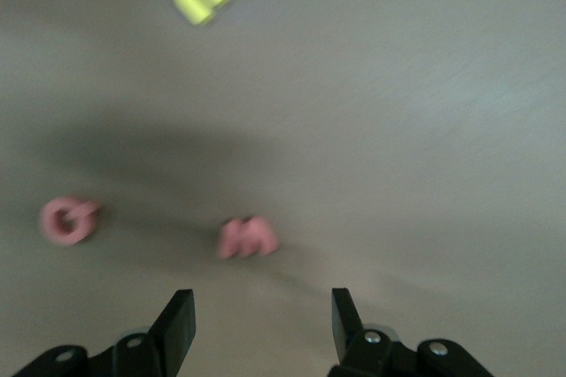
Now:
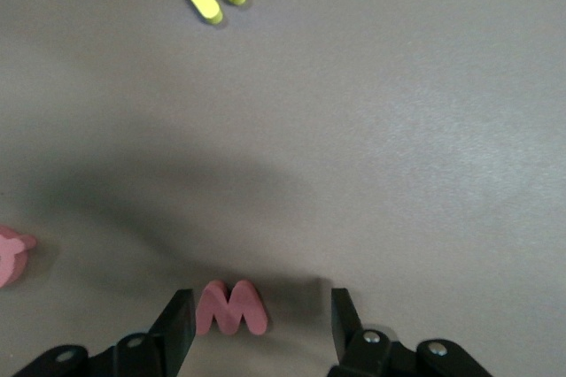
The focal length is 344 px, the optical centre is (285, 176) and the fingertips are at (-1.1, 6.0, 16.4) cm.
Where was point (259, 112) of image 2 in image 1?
[243, 92]
